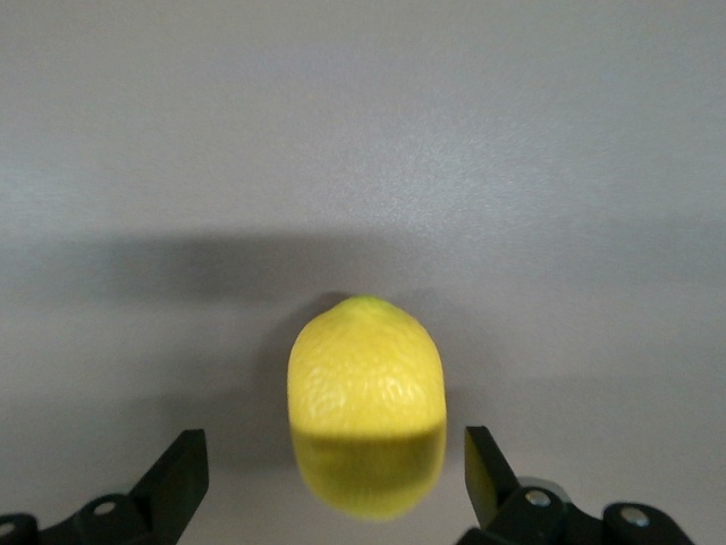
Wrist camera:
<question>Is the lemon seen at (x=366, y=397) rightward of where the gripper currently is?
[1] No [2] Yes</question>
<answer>2</answer>
